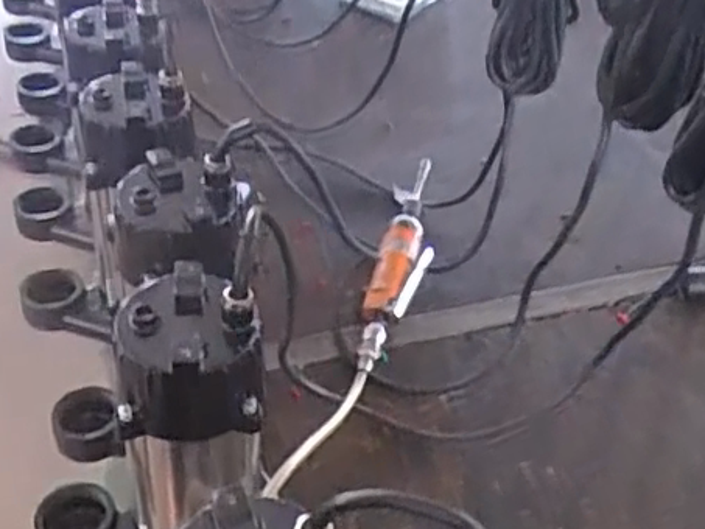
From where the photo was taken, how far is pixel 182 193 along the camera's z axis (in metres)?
0.627

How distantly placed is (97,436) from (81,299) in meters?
0.182

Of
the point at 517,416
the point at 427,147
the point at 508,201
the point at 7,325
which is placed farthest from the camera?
the point at 7,325

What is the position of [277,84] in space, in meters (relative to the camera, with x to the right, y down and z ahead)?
(-0.105, -0.254, 1.247)

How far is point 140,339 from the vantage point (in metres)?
0.529

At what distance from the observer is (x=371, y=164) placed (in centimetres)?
104.5

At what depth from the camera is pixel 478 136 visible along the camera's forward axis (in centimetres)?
112.2

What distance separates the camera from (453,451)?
73.0 cm

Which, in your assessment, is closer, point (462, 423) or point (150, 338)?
point (150, 338)

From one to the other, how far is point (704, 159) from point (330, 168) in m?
0.579

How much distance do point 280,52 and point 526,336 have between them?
0.526 m

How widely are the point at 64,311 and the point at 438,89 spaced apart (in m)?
0.628

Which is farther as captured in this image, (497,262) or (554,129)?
(554,129)

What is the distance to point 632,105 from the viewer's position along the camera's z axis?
604mm

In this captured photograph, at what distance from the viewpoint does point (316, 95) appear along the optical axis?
1.299m

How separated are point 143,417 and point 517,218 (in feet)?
1.878

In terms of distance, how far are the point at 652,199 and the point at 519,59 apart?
0.294m

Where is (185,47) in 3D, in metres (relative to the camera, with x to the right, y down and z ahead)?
(-0.215, -0.281, 1.146)

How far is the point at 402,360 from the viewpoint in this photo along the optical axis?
0.824 m

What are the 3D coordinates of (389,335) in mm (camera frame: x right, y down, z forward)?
(36, 67, 832)

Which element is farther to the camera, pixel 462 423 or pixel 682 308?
pixel 682 308

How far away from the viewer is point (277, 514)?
433mm

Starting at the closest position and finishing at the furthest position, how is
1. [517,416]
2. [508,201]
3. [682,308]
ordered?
1. [517,416]
2. [682,308]
3. [508,201]
